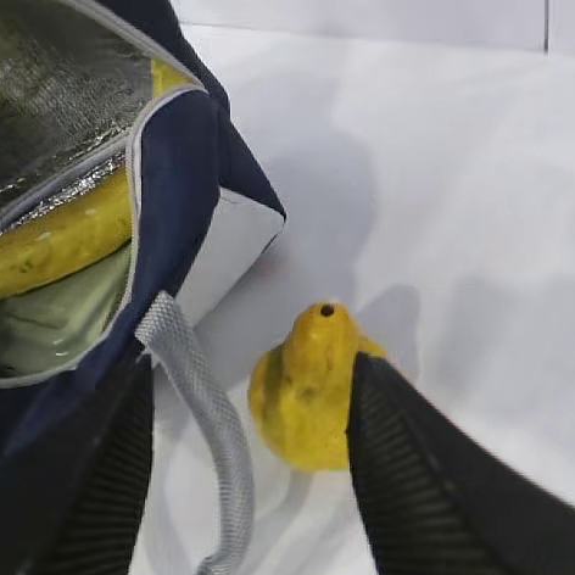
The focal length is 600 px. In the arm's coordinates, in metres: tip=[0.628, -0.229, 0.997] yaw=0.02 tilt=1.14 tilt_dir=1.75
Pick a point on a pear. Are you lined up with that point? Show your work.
Pear: at (310, 390)
Spot straight below the gripper: below the picture
Gap right in the picture ≈ -0.014 m
Gap up in the picture ≈ 0.071 m
Picture right, in the arm's axes = (cos(yaw), sin(yaw)) = (cos(0.02), sin(0.02)) = (1.000, 0.020)
Picture up, in the arm's axes = (-sin(yaw), cos(yaw)) = (-0.020, 1.000)
Move = gap right × picture right + gap up × picture up = -0.014 × (1.000, 0.020) + 0.071 × (-0.020, 1.000) = (-0.015, 0.071) m
New position = tip + move = (0.628, -0.229) + (-0.015, 0.071) = (0.613, -0.158) m
Length of the move = √((-0.015)² + 0.071²) = 0.073 m
Lined up (within 0.02 m)? 0.073 ≥ 0.02, so no
